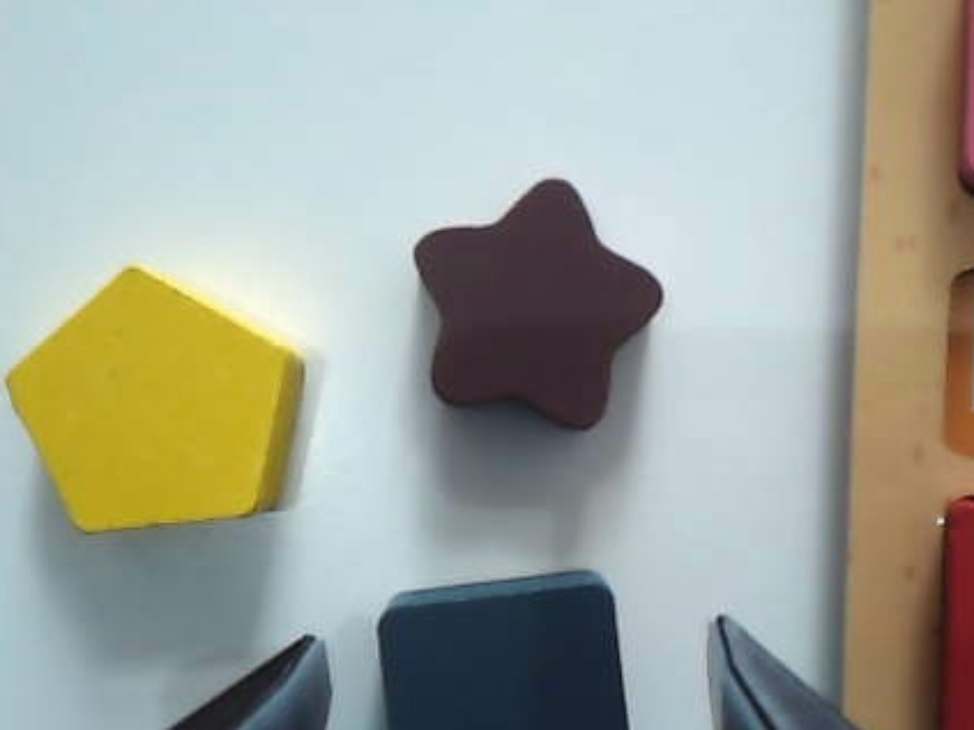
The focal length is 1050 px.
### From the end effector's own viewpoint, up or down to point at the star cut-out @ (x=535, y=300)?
up

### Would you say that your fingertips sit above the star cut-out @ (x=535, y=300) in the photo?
no

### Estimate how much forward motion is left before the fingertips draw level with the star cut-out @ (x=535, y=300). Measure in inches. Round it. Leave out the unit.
1

